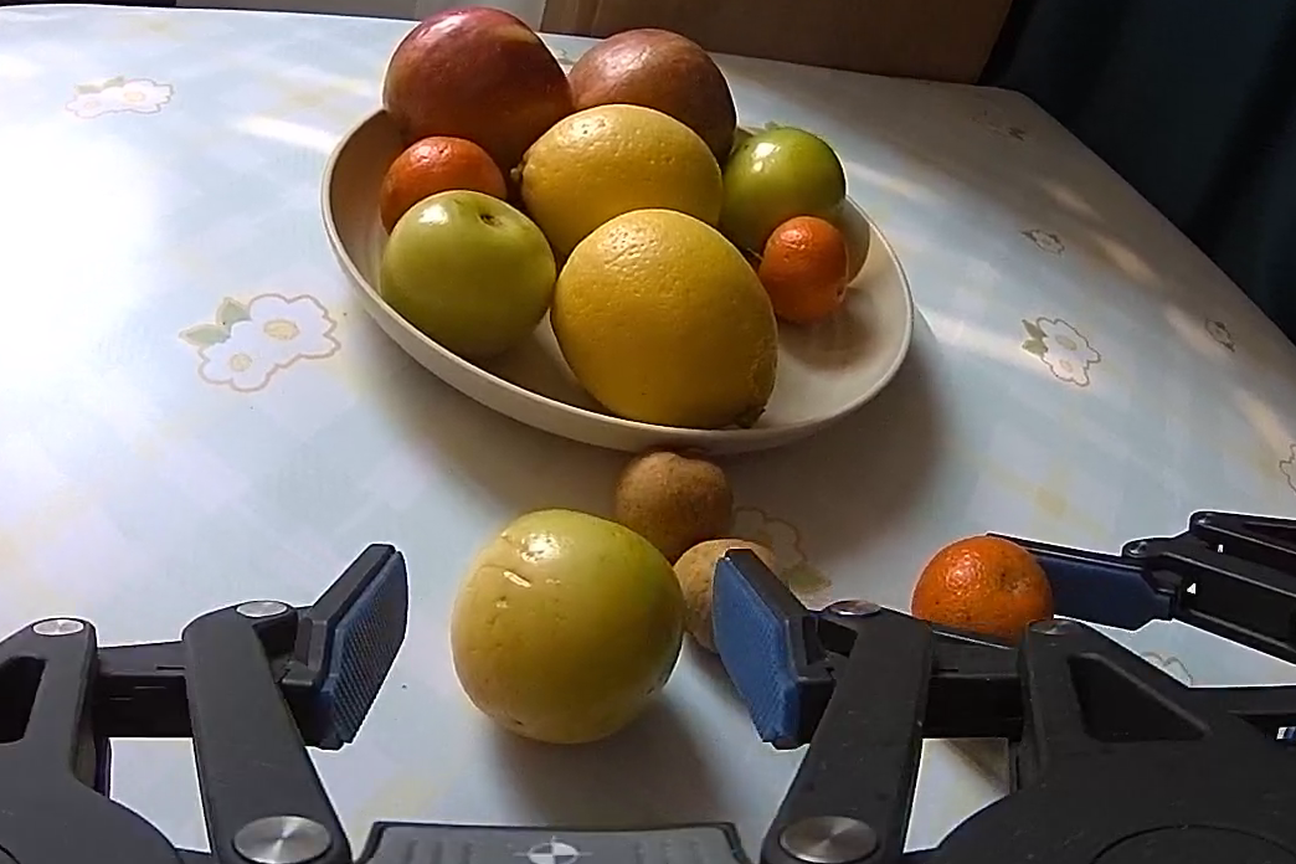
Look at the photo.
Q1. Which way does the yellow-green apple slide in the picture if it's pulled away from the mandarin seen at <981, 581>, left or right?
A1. left

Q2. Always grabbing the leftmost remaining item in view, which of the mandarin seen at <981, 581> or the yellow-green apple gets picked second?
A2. the mandarin

